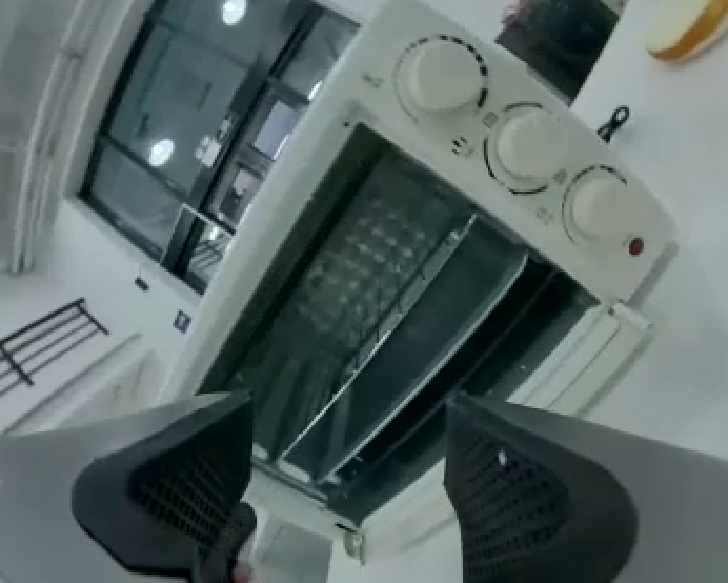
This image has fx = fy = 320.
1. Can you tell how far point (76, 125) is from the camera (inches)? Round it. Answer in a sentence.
The camera is separated from point (76, 125) by 102 in.
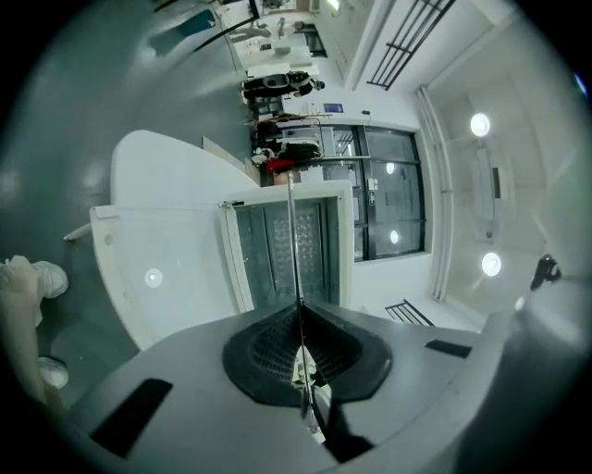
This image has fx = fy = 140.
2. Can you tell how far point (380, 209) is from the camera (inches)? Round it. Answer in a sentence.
The camera is separated from point (380, 209) by 123 in.
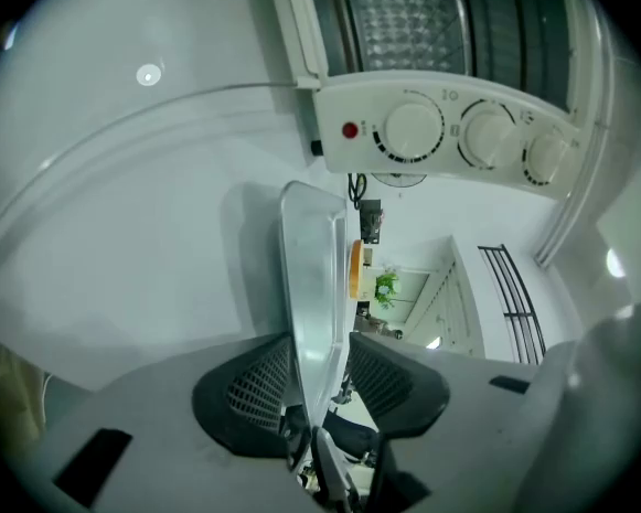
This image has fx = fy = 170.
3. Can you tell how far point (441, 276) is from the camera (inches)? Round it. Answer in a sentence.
The camera is separated from point (441, 276) by 139 in.
